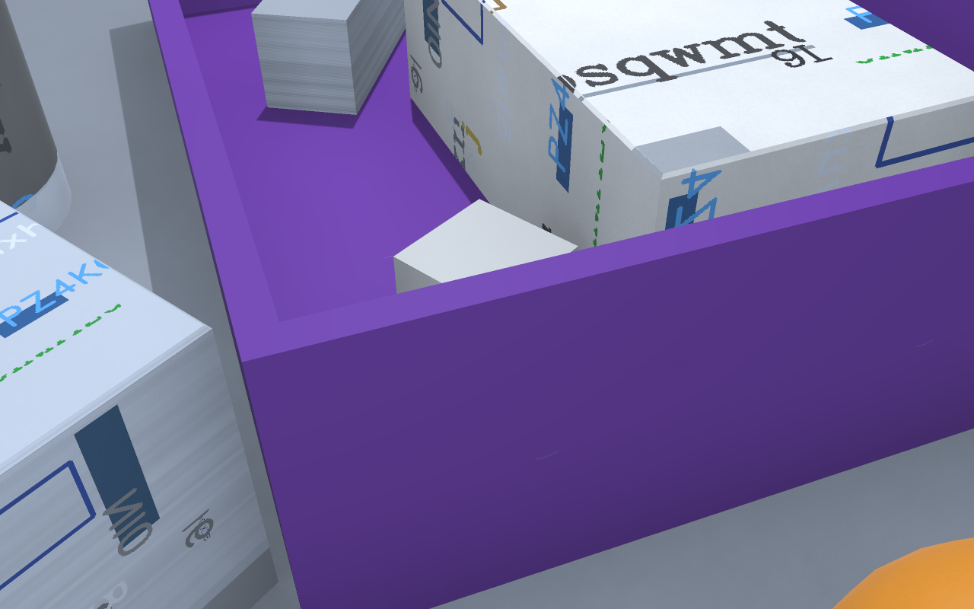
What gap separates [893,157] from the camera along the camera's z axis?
8.26 inches

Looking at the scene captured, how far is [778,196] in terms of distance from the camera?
0.664 feet

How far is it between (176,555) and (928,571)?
117 mm

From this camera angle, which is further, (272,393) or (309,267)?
(309,267)

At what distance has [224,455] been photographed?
161mm

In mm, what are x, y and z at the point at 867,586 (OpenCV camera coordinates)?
(54, 40, 135)

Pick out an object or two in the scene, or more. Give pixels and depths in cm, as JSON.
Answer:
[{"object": "block", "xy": [324, 50], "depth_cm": 31.4}]

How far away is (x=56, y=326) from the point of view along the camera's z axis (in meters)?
0.146

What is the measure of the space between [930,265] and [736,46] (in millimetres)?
79

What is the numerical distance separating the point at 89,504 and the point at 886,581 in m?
0.114

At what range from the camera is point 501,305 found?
0.143m

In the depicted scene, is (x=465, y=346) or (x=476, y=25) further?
(x=476, y=25)

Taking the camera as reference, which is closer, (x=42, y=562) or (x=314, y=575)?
(x=42, y=562)

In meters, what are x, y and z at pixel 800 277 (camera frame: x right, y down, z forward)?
(0.054, -0.005, 0.164)

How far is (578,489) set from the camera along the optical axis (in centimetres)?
18.0

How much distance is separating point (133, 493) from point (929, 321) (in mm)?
149

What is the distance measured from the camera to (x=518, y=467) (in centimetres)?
16.9

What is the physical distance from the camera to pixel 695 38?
0.759 ft
